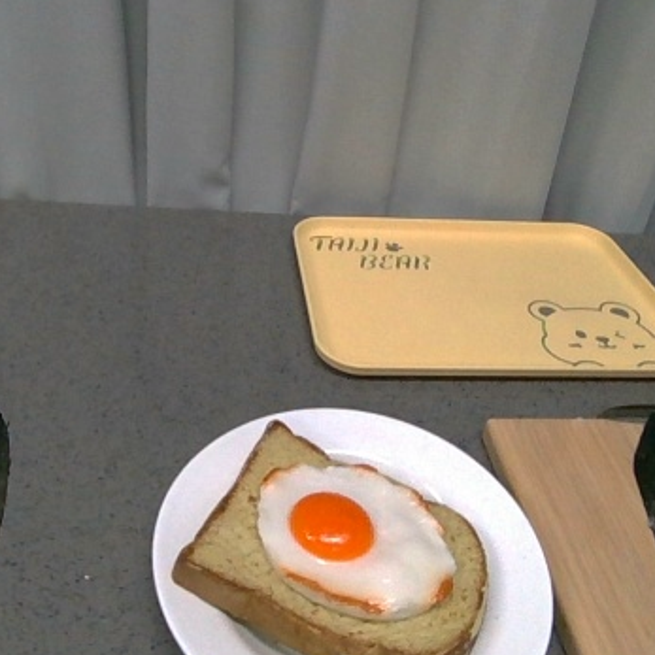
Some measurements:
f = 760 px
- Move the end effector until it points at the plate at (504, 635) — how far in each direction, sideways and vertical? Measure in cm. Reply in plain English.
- Slide 11.2 centimetres to the right and 24.4 centimetres down.
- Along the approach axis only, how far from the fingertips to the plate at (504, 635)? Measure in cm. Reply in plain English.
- Around 14.8 centimetres forward.
